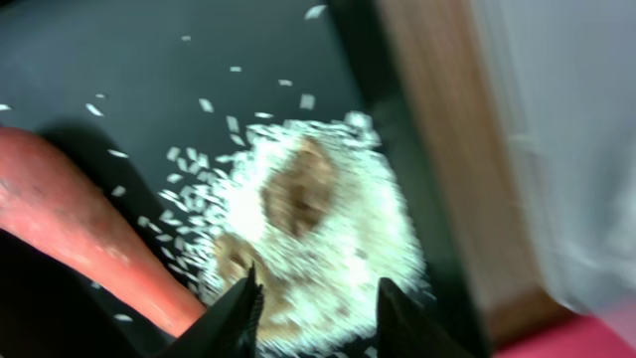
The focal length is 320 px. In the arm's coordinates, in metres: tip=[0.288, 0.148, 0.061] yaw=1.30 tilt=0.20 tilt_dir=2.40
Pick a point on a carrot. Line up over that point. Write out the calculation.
Carrot: pixel (58, 214)
Spot straight below the gripper: (303, 206)
Error right in the picture ≈ -0.100 m
Error up in the picture ≈ 0.009 m (as if seen from straight overhead; perspective puts the point's pixel below the landing spot)
Picture right, in the arm's axes = (cos(yaw), sin(yaw)) = (cos(1.30), sin(1.30)) = (0.267, 0.964)
Picture up, in the arm's axes = (-sin(yaw), cos(yaw)) = (-0.964, 0.267)
Move = error right × picture right + error up × picture up = -0.100 × (0.267, 0.964) + 0.009 × (-0.964, 0.267) = (-0.035, -0.094) m
Goal = tip + move = (0.288, 0.148) + (-0.035, -0.094) = (0.253, 0.054) m
Length of the move = √((-0.035)² + (-0.094)²) = 0.100 m
Lined up before moving (within 0.02 m)? 0.100 ≥ 0.02, so no
